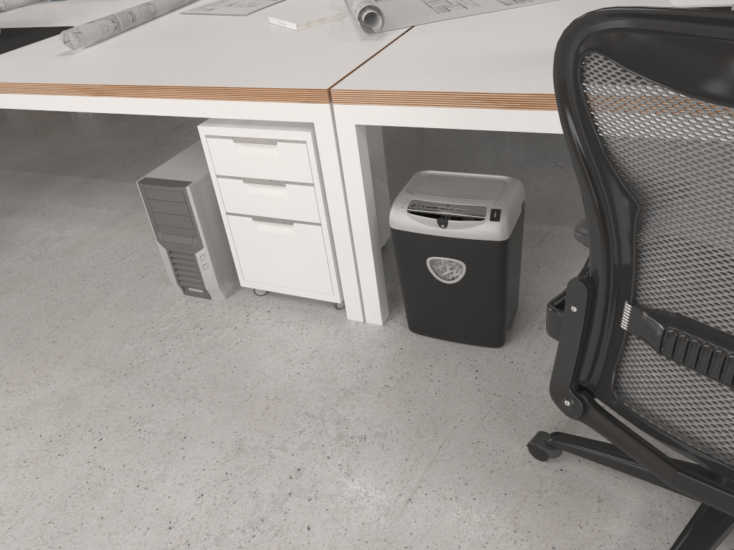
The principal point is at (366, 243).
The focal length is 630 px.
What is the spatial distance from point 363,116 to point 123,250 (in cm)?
146

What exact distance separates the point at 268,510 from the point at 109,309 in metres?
1.13

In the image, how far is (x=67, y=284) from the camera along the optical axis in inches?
96.8

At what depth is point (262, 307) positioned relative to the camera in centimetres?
217

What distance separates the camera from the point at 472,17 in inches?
83.6

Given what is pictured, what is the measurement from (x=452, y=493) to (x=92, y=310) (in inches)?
58.3

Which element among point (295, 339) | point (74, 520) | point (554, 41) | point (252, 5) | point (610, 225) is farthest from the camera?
point (252, 5)

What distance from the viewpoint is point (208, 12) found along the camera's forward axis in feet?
9.08

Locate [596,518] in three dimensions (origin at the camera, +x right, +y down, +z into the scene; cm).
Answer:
(49, 59, 136)

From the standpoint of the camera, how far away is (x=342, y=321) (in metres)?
2.06

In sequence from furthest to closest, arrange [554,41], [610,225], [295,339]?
1. [295,339]
2. [554,41]
3. [610,225]

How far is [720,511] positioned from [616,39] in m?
0.95

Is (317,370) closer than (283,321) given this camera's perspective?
Yes

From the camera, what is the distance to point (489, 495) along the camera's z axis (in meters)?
1.44

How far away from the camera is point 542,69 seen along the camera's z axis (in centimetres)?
157

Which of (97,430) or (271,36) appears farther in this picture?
(271,36)

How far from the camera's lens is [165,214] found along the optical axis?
211 centimetres

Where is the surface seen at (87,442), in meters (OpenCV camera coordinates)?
(-0.76, 0.55, 1.73)

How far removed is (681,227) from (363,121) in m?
0.95

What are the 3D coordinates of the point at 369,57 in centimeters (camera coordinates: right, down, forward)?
(1, -54, 185)

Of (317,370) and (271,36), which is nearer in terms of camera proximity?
(317,370)

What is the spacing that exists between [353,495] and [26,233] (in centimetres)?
216

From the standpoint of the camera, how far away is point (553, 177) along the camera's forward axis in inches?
108
